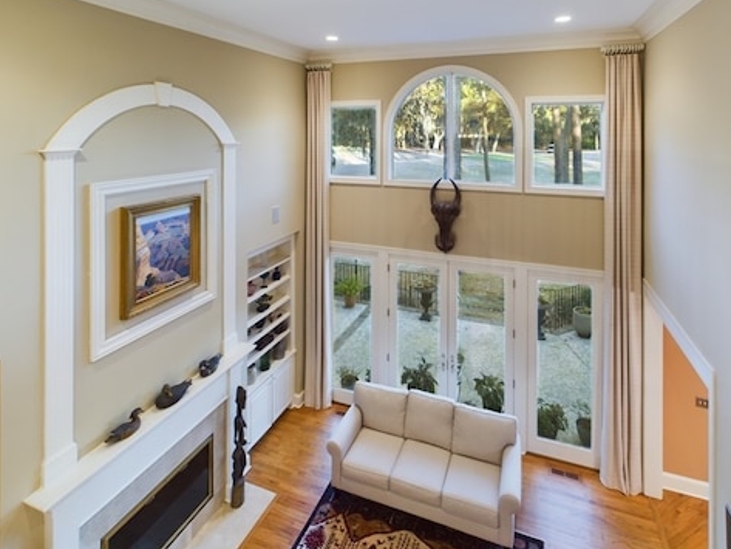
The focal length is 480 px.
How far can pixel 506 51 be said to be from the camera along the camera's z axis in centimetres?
488

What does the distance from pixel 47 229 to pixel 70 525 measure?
1.79 m

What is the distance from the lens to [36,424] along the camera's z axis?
289 cm

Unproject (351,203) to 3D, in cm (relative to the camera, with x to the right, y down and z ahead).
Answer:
(-16, -87, 588)

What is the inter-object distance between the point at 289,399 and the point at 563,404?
332 centimetres

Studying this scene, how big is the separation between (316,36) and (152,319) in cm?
304

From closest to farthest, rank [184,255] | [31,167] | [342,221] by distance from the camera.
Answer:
1. [31,167]
2. [184,255]
3. [342,221]

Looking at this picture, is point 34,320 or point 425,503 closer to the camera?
point 34,320

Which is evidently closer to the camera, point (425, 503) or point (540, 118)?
point (425, 503)

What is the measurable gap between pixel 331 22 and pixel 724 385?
12.9ft

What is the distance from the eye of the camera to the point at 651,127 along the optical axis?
4.13m

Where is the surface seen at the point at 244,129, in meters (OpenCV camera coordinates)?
(-1.16, -1.40, 4.71)

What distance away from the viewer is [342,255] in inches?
240

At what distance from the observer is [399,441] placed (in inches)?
187

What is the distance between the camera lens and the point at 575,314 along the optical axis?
5.04 meters

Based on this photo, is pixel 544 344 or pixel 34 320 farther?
pixel 544 344

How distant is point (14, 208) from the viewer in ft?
8.87

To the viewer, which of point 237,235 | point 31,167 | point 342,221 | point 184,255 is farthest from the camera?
point 342,221

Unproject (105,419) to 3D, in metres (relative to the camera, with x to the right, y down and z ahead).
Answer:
(-1.77, 1.00, 3.37)

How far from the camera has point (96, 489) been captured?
3.19m

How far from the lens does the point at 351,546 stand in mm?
4106

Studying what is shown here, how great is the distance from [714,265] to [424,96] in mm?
3642

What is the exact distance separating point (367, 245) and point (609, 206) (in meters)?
2.72
